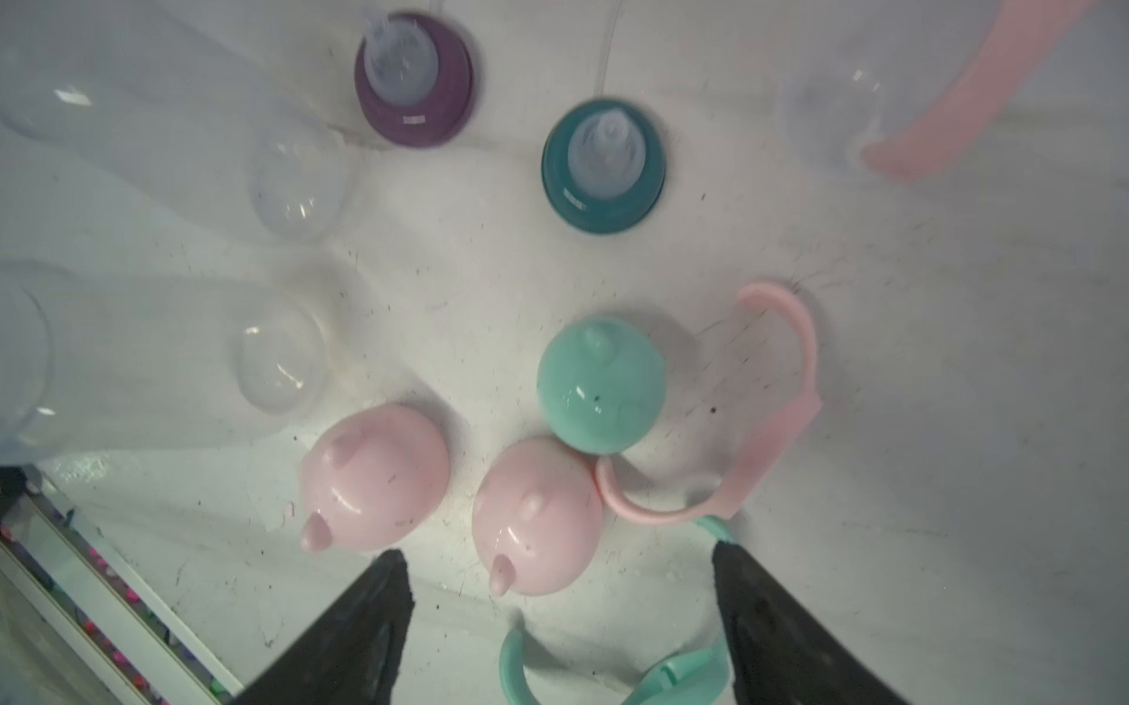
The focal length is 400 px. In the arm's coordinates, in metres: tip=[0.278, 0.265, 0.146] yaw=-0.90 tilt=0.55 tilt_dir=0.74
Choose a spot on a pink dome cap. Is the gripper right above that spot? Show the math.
Pink dome cap: pixel (537, 516)
Where the gripper would land: (568, 475)
Gap right in the image ≈ -0.014 m
Gap up in the image ≈ -0.014 m
Image right, in the arm's axes = (cos(yaw), sin(yaw)) = (cos(-0.90), sin(-0.90)) = (0.622, -0.783)
Image up, in the arm's axes = (-sin(yaw), cos(yaw)) = (0.783, 0.622)
Move = gap right × image right + gap up × image up = -0.014 × (0.622, -0.783) + (-0.014) × (0.783, 0.622) = (-0.020, 0.002) m
Goal = tip + move = (0.278, 0.265) + (-0.020, 0.002) = (0.258, 0.267) m
Distance to move = √((-0.020)² + 0.002²) = 0.02010 m
Lined up (within 0.02 m)? 0.02010 ≥ 0.02, so no
